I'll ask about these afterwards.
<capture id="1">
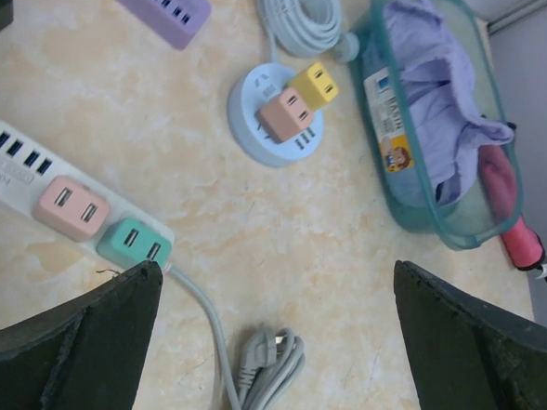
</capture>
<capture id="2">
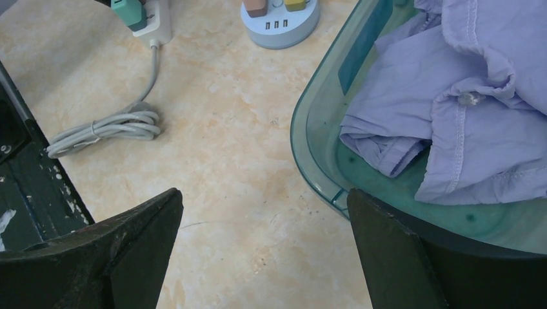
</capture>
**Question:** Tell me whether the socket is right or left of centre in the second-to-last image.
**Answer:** left

